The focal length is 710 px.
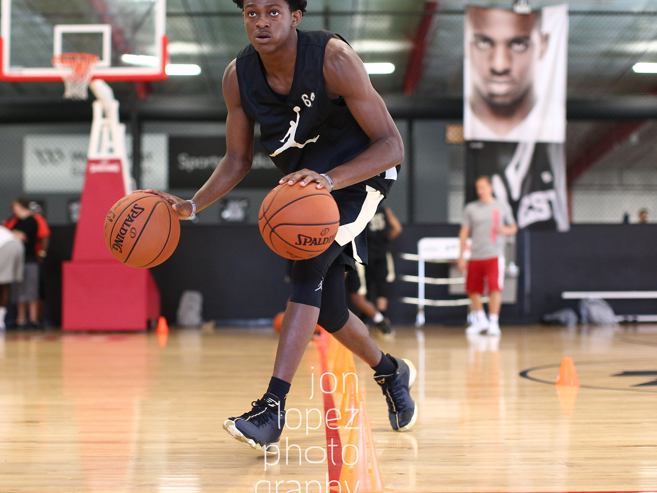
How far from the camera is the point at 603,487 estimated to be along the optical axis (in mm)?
1877

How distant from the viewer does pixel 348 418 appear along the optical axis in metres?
2.71

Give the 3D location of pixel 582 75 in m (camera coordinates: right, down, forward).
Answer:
(5.75, -3.88, 16.12)

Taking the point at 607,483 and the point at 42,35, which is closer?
the point at 607,483

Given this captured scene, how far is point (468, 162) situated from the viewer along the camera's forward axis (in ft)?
29.3

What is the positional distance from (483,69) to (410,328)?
3.34 metres

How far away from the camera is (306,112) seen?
230cm

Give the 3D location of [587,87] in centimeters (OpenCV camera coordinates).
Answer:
(608, -374, 1667)

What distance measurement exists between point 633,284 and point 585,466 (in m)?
7.75

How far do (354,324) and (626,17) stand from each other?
41.7 feet

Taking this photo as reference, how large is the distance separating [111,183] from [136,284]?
47.6 inches

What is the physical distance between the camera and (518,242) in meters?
9.09

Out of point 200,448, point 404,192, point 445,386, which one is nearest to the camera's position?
point 200,448

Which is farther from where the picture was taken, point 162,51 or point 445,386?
point 162,51

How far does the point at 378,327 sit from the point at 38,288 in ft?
13.2

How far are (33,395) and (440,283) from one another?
6.22 m

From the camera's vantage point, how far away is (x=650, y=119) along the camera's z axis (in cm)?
1331

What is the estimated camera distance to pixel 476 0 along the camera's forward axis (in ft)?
27.1

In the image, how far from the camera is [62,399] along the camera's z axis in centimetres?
335

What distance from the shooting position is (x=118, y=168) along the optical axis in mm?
8020

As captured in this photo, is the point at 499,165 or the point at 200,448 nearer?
the point at 200,448

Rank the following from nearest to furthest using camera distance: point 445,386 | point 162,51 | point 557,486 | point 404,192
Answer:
point 557,486 → point 445,386 → point 162,51 → point 404,192

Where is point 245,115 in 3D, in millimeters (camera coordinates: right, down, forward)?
(-291, -457, 2443)
